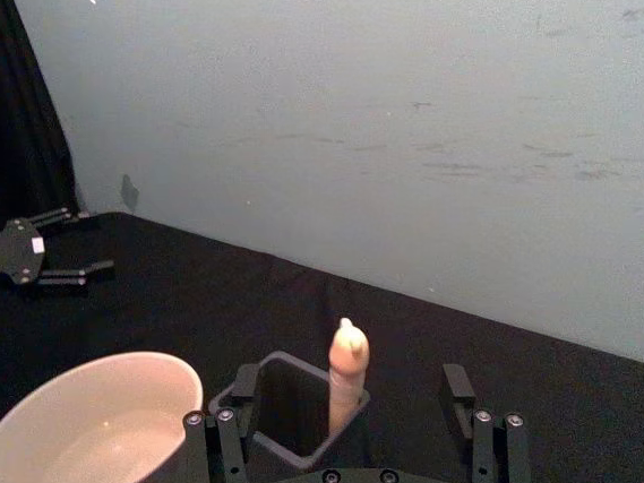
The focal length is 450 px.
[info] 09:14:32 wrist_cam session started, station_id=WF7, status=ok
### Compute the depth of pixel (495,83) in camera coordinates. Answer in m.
Roughly 0.384 meters

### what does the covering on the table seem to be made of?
it seems to be made of black fabric.

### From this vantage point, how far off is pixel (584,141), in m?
Roughly 0.359 meters

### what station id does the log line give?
WF7

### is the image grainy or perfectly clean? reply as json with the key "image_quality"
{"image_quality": "grainy"}

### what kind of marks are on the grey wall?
dark scuffs and smudges

